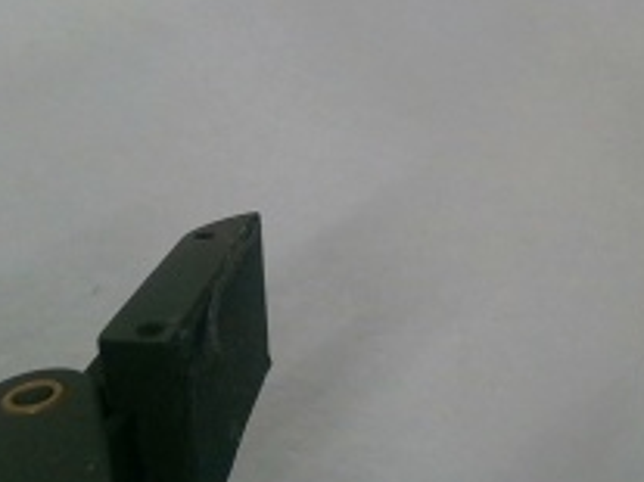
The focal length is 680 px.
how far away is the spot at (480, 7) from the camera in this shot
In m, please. approximately 0.217 meters
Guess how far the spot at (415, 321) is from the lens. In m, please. approximately 0.162 meters
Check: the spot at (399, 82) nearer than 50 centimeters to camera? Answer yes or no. yes
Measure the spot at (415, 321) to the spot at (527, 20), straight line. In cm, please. approximately 11.8 centimeters
